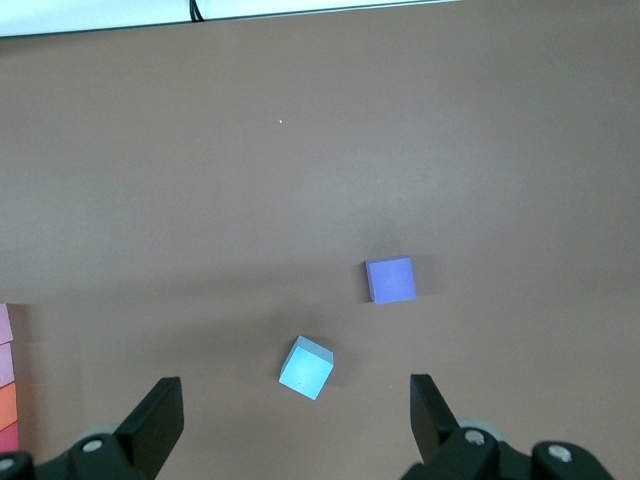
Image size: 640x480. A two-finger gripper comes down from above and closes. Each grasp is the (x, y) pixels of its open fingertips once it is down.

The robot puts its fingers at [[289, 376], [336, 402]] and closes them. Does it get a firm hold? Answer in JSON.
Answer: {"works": false, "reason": "finger_hits_object"}

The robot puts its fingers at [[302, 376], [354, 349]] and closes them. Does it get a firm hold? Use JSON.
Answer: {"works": false, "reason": "finger_hits_object"}

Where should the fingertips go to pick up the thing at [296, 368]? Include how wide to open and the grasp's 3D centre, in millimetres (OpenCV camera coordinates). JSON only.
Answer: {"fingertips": [[283, 352], [330, 377]], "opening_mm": 81, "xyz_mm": [-23, 188, 587]}

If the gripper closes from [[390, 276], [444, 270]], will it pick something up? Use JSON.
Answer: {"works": false, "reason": "finger_hits_object"}

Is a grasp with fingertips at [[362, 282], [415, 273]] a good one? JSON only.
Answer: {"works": true}

